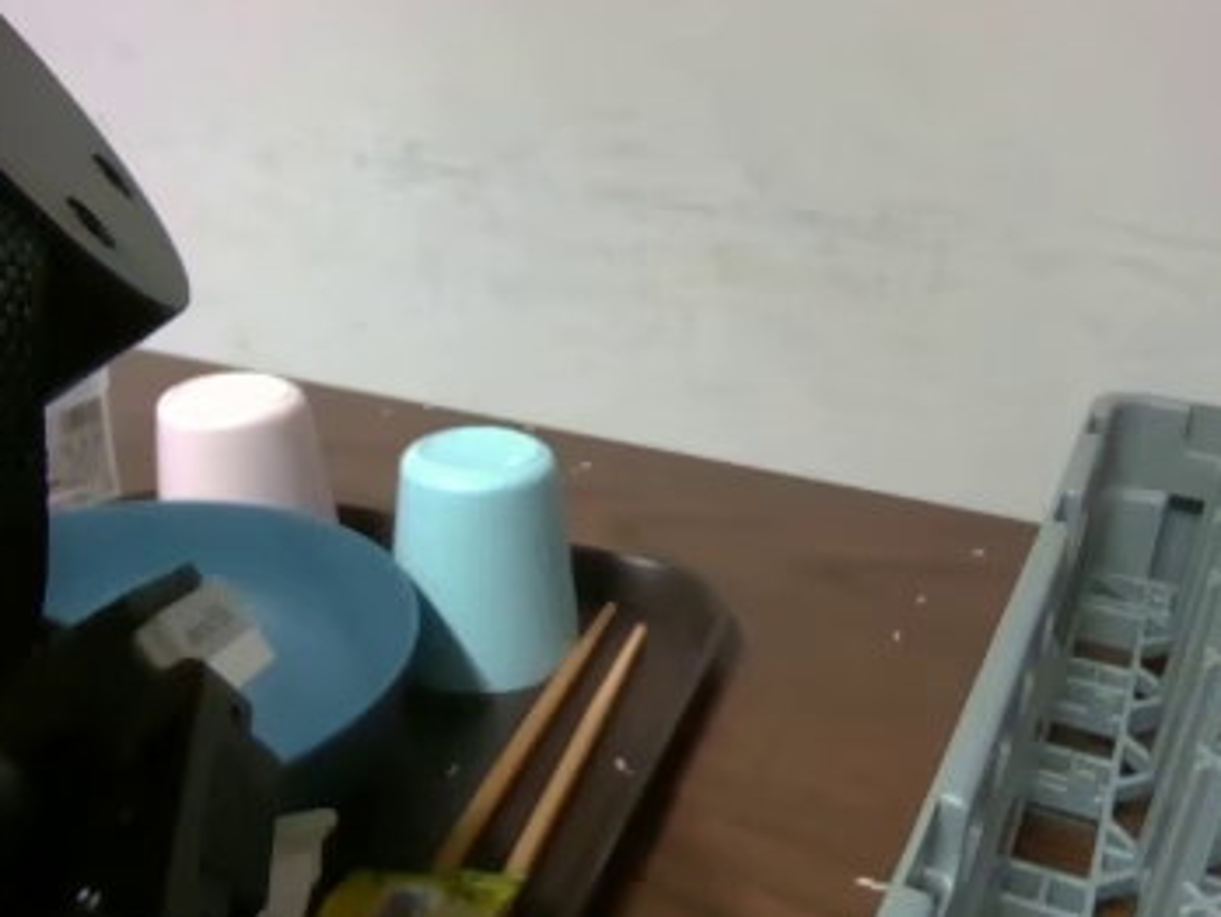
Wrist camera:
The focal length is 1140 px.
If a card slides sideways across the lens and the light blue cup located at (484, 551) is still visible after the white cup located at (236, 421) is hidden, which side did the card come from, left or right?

Left

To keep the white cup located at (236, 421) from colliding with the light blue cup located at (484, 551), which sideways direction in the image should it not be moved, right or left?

Right

